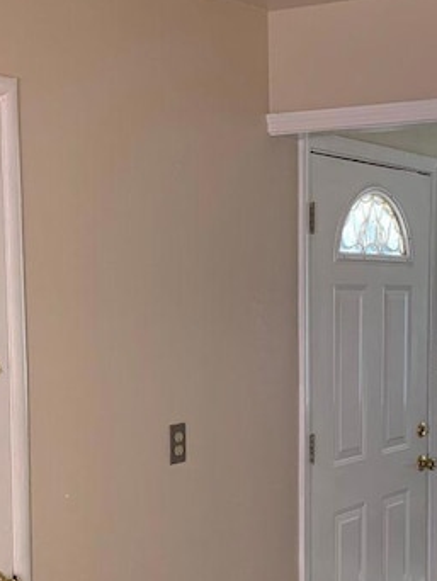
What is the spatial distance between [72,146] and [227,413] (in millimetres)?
972

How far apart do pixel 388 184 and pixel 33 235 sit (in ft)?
5.82

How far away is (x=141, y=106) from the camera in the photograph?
303 centimetres

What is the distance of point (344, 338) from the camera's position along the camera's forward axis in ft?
12.7

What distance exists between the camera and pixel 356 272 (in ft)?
12.8

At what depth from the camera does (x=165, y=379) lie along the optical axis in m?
3.08

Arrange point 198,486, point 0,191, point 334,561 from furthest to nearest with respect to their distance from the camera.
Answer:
point 334,561, point 198,486, point 0,191

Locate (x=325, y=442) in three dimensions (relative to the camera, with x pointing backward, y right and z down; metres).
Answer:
(-3.76, 0.38, 0.54)

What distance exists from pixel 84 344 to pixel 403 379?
67.9 inches

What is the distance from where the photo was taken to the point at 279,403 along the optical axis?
3.54m

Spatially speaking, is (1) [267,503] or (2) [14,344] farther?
(1) [267,503]

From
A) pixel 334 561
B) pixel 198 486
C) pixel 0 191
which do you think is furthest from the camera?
pixel 334 561

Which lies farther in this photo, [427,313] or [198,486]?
[427,313]

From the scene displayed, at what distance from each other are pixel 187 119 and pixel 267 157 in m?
0.41

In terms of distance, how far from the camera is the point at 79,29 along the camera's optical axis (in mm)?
2842

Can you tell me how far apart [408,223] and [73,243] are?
1.77 m

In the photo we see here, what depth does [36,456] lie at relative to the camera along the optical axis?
2.70 metres

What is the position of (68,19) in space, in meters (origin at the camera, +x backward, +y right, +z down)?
(-2.82, -0.37, -0.67)

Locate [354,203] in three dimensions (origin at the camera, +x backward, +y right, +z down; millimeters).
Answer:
(-3906, 493, -315)

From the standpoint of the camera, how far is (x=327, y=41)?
3.39 m

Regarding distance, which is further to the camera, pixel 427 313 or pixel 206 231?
pixel 427 313

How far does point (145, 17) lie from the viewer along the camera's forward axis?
10.0 feet
